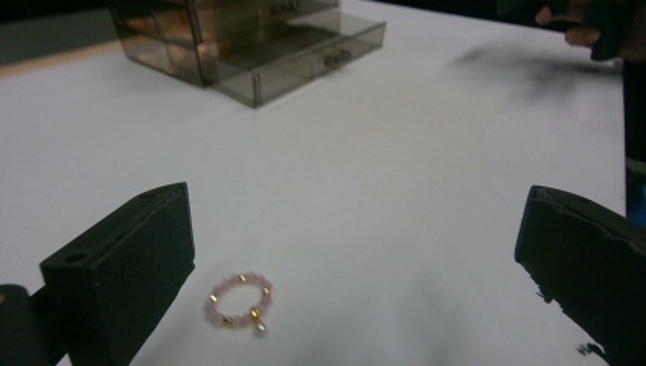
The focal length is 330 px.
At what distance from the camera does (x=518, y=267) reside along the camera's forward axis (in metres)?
0.165

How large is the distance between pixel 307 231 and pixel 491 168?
0.142 metres

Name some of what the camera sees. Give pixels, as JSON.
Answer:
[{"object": "small pink beaded ring", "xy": [239, 301]}]

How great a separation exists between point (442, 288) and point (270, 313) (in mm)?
80

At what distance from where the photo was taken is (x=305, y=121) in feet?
0.891

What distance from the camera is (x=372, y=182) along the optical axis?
0.701 ft

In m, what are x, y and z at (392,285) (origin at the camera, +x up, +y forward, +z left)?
(-0.048, 0.154, -0.033)

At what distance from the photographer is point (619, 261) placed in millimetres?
61

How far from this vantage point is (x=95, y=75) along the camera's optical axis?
328mm

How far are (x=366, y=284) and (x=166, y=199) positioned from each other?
10.5 centimetres

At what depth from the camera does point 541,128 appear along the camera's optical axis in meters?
0.278

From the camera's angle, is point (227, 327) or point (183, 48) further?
point (183, 48)

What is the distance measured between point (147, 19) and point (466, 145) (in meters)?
0.311

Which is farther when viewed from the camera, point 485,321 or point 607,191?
point 607,191

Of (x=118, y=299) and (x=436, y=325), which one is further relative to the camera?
(x=436, y=325)

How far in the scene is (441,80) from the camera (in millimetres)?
352

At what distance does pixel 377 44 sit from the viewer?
0.415 meters

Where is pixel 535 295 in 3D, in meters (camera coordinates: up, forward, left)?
(-0.053, 0.153, -0.100)
